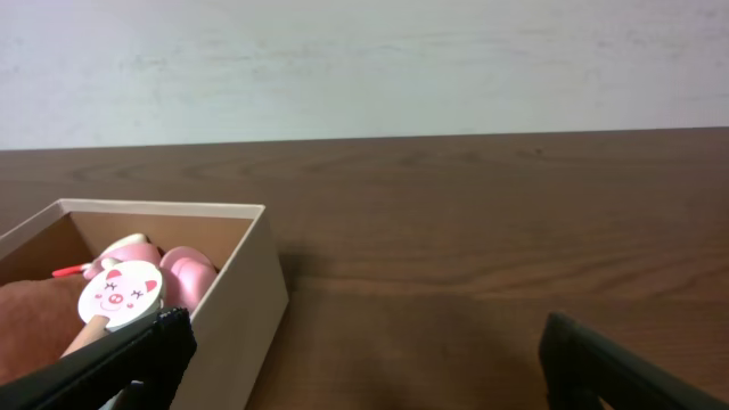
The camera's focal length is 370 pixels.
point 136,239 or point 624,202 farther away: Point 624,202.
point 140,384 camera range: 83 mm.
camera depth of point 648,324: 278 mm.
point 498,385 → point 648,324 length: 133 mm.
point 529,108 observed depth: 570 mm.
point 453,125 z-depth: 595 mm.
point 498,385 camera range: 248 mm.
